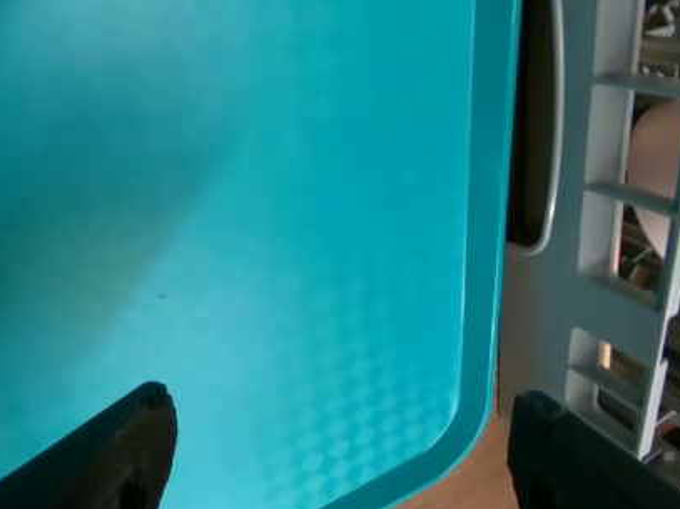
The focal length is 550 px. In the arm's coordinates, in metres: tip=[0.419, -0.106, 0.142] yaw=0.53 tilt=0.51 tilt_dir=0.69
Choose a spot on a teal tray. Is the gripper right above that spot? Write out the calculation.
Teal tray: pixel (162, 114)
Where the gripper would land: (162, 183)
Error right in the image ≈ 0.003 m
Error up in the image ≈ 0.027 m
Image right, in the arm's axes = (cos(yaw), sin(yaw)) = (cos(0.53), sin(0.53)) = (0.863, 0.506)
Image up, in the arm's axes = (-sin(yaw), cos(yaw)) = (-0.506, 0.863)
Move = error right × image right + error up × image up = 0.003 × (0.863, 0.506) + 0.027 × (-0.506, 0.863) = (-0.011, 0.025) m
Goal = tip + move = (0.419, -0.106) + (-0.011, 0.025) = (0.408, -0.081) m
Length of the move = √((-0.011)² + 0.025²) = 0.027 m
Lined up (within 0.02 m)? 0.027 ≥ 0.02, so no
